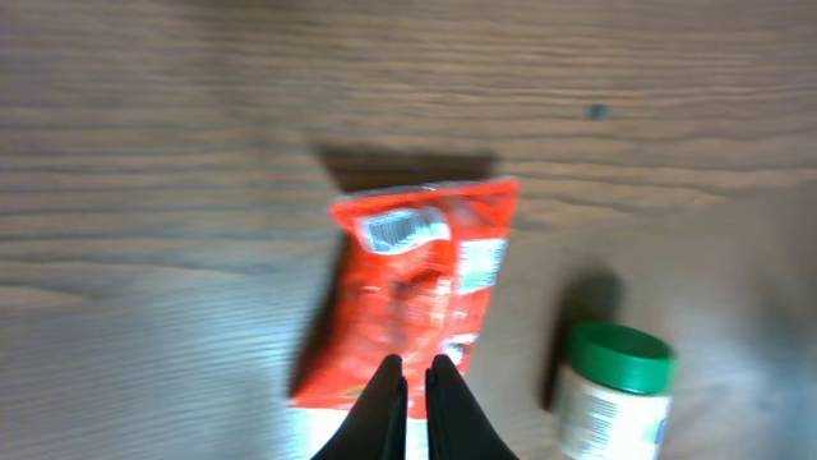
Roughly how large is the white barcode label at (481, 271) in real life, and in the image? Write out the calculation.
True size ≈ 2.8 cm
Opposite edges: (481, 240), (481, 288)
Apparent size = 288 − 240 = 48 px
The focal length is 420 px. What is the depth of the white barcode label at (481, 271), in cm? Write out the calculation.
Distance from the camera = focal length × true size / apparent size = 420 × 2.8 / 48 = 24.5 cm
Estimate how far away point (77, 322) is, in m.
0.21
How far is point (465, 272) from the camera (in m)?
0.23
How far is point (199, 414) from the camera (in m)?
0.24
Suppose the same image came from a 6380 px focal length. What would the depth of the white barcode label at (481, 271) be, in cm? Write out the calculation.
Distance from the camera = focal length × true size / apparent size = 6380 × 2.8 / 48 = 372.2 cm
